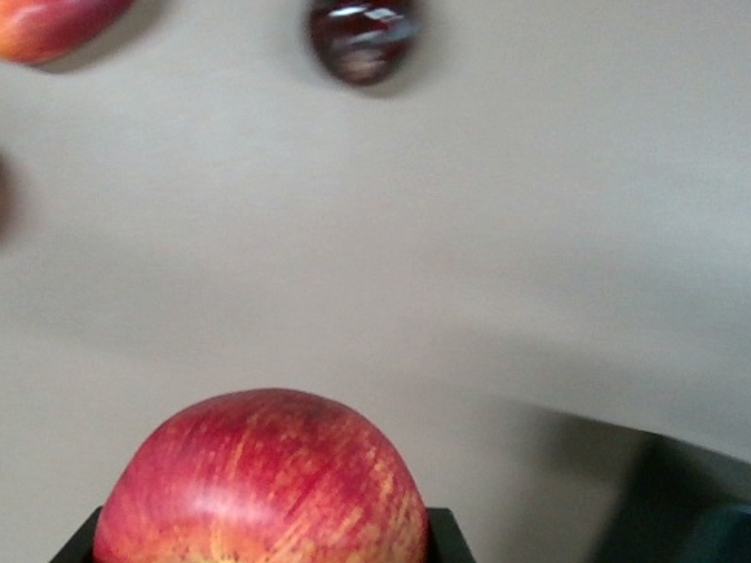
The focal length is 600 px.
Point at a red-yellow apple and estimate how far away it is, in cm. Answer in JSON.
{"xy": [262, 529], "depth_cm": 11.4}
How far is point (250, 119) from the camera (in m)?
0.36
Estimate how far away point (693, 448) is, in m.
0.35
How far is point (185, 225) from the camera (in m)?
0.38
